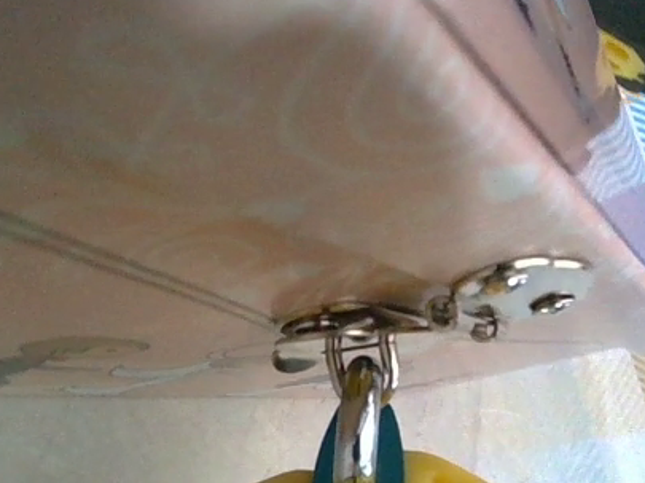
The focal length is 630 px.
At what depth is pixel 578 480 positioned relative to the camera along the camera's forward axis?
0.328 m

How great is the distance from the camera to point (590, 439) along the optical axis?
37.8 centimetres

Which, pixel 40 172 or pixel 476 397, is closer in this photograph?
pixel 40 172

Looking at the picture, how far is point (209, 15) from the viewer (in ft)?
0.117

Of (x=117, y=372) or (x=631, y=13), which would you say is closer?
(x=117, y=372)

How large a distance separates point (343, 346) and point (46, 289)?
37 millimetres

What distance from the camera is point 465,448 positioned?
0.221 meters

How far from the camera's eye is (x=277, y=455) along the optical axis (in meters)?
0.138

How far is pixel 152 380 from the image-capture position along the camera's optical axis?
10.3cm

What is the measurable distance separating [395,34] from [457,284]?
0.159 ft

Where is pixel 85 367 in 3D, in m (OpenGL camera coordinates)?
(-0.034, -0.018, -0.090)

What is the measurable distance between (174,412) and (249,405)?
0.070 ft

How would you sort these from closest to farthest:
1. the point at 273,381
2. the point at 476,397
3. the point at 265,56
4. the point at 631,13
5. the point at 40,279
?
the point at 265,56 → the point at 40,279 → the point at 273,381 → the point at 631,13 → the point at 476,397

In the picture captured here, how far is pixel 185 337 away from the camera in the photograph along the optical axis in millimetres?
85

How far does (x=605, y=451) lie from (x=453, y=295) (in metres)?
0.386

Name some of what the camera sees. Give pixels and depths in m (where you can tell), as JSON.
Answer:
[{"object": "padlock", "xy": [383, 467], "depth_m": 0.074}, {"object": "silvery shackle", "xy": [360, 424], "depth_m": 0.071}, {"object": "metal hasp ring", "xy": [357, 322]}]

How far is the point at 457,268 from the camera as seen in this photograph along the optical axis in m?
0.077

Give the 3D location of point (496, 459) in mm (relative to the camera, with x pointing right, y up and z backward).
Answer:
(69, -86, -241)
